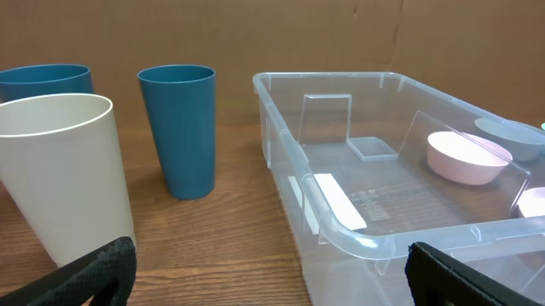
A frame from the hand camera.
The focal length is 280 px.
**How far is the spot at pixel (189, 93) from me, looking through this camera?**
The depth at the spot at pixel (189, 93) is 301 millimeters.

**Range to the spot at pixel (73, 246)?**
As far as I can tell, the spot at pixel (73, 246) is 233 millimeters from the camera.

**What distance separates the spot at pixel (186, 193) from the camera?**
The depth at the spot at pixel (186, 193) is 376 millimeters.

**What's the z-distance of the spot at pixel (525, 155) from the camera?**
The depth at the spot at pixel (525, 155) is 296 millimeters.

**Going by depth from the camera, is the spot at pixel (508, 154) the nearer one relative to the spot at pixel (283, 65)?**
yep

